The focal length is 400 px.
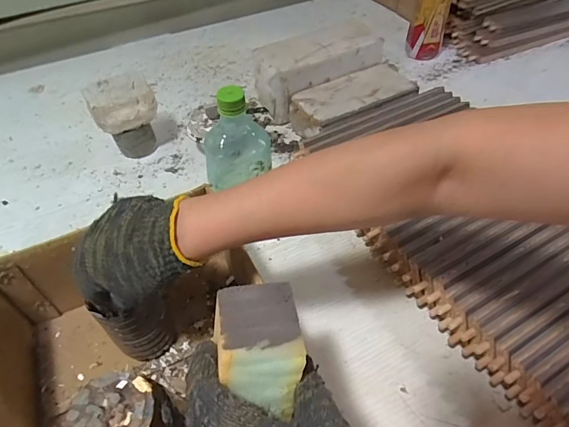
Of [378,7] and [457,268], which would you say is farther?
[378,7]

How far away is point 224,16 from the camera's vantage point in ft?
3.386

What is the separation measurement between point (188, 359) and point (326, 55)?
1.760 feet

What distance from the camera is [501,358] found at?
407mm

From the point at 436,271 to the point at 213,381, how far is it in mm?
314

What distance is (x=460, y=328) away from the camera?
436 millimetres

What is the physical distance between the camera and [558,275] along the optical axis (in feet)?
1.508

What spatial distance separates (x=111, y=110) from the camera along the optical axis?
0.616 meters

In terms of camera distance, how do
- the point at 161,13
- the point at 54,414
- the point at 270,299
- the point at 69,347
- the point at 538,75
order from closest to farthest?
1. the point at 270,299
2. the point at 54,414
3. the point at 69,347
4. the point at 538,75
5. the point at 161,13

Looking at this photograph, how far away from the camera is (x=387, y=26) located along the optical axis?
1007mm

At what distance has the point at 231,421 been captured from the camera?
0.237 meters

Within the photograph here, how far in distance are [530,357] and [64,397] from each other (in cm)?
47.7

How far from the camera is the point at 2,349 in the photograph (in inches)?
15.13

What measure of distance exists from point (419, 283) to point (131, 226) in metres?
0.327

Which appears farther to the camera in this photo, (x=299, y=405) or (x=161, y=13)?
(x=161, y=13)

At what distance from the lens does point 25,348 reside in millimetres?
440

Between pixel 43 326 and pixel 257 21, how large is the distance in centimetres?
88.4

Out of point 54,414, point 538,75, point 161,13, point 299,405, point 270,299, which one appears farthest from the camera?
point 161,13

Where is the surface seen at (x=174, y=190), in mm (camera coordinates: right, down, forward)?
(-171, -36, 625)

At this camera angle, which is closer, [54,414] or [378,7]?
[54,414]

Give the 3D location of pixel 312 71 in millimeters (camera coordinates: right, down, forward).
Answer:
(48, -245, 693)

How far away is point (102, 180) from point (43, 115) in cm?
25.2

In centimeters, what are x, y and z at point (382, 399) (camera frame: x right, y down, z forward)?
(10.3, 19.6, 42.4)
